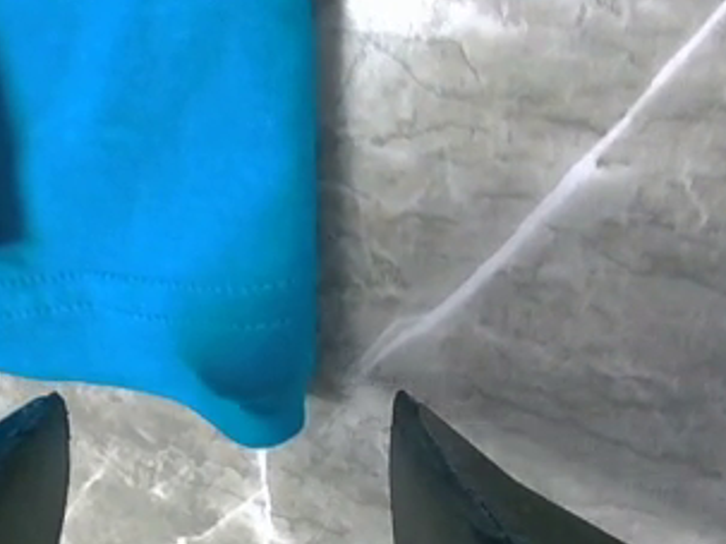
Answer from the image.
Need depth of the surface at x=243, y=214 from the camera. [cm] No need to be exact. 15
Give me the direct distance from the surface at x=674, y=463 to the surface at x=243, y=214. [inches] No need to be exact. 3
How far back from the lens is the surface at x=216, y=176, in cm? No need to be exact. 15
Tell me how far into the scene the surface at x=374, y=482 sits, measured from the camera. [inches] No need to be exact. 7
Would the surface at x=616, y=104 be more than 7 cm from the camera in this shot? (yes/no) yes
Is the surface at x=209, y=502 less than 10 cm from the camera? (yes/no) no
